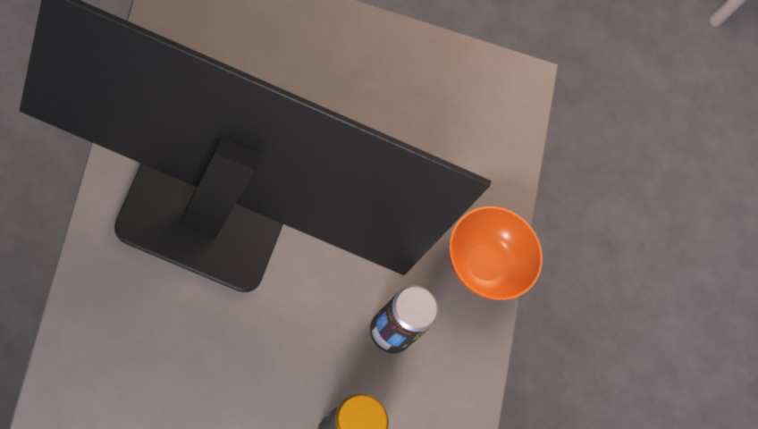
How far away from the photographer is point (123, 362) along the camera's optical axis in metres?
2.213

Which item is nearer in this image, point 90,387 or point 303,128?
point 303,128

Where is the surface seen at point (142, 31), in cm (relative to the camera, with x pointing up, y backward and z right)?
(21.2, -189.2, -27.4)

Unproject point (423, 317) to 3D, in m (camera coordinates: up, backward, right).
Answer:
(-0.141, -2.226, 0.060)

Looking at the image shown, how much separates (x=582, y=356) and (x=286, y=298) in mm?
1161

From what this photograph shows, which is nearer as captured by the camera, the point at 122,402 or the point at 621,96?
the point at 122,402

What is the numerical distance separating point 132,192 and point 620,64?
5.241 feet

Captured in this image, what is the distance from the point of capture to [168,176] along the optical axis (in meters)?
2.313

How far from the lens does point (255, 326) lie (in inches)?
89.89

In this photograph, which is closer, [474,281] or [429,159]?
[429,159]

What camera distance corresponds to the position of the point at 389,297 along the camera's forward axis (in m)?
2.355

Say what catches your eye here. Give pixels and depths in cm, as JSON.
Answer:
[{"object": "bowl", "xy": [495, 253], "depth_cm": 242.3}]

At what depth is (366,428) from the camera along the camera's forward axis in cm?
216.1

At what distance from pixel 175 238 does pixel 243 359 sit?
0.641 ft

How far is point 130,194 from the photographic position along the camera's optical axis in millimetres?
2288

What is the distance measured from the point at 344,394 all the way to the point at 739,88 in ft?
5.588

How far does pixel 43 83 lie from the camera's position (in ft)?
6.864

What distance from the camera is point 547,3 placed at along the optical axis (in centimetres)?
359.2
